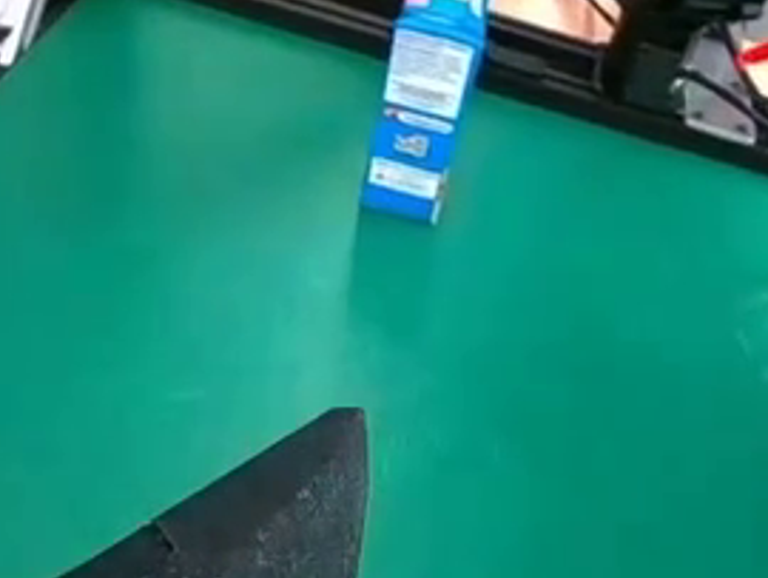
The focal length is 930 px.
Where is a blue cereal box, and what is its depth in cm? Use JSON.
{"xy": [439, 44], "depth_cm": 43.2}
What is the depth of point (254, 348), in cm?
42.8
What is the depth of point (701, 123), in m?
0.626
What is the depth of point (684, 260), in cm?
55.2
